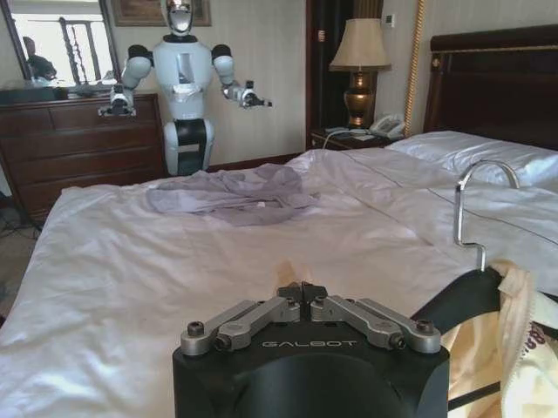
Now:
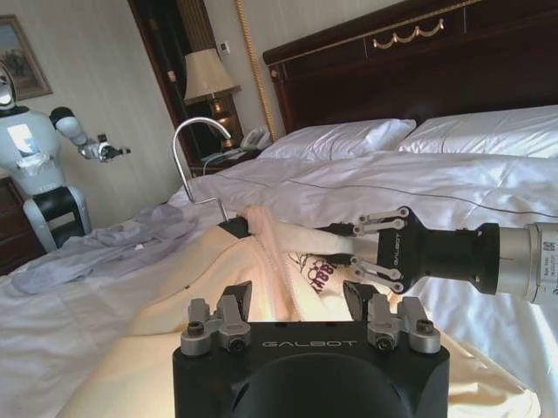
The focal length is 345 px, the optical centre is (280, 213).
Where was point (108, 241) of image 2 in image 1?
[231, 187]
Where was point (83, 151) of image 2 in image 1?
[225, 91]
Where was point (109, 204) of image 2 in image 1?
[224, 142]
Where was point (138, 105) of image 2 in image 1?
[280, 57]
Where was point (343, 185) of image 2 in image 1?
[493, 216]
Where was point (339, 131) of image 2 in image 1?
[492, 147]
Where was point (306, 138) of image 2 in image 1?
[448, 143]
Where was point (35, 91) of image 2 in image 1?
[198, 21]
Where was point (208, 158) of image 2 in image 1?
[333, 130]
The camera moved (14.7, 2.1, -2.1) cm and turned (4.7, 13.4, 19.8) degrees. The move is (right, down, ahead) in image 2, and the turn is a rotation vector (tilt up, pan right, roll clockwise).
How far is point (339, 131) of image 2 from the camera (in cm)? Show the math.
Match in image 1: (492, 147)
Lens distortion: small
Without the rotation = (492, 147) rotated by (-4.7, -13.4, -19.8) degrees = (367, 133)
Shift in x = 367 - 339 = 28 px
Pixels from centre = 367 - 280 = 87 px
Depth = (focal length × move right - pixels from centre × move ahead) / shift = (345 × 14.7 - 87 × (-2.1)) / 28 = (5071.5 - (-182.7)) / 28 = 5254.2 / 28 = 187.7 cm
